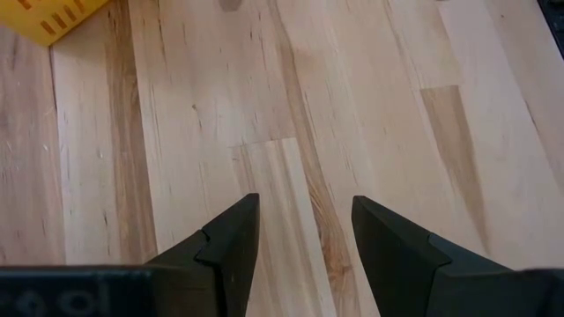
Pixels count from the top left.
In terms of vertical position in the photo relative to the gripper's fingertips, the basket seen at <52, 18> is further up.
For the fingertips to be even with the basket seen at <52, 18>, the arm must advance 6.8cm.
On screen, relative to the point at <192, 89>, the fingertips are lower.
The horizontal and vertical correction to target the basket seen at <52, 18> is 13.2cm left and 7.5cm up.
